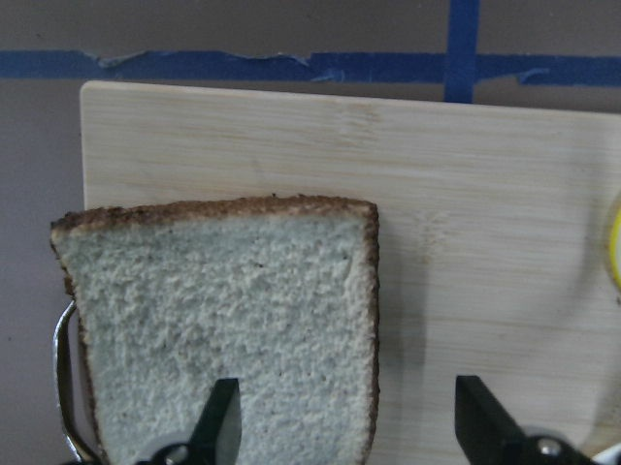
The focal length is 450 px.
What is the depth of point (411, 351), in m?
0.16
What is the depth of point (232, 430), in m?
0.12
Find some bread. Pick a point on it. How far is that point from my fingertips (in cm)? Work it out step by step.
Where the fingertips would meet: at (345, 394), depth ≈ 16.0 cm
Bread: at (253, 291), depth ≈ 14.8 cm
Forward = object depth - fingertip depth = 14.8 - 16.0 = -1.2 cm
Right of the fingertips ≈ -3.1 cm
Down from the fingertips ≈ -3.8 cm
Total distance = sqrt(forward^2 + right^2 + down^2) = sqrt((-1.2)^2 + (-3.1)^2 + (-3.8)^2) = 5.0 cm
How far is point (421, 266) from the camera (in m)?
0.16
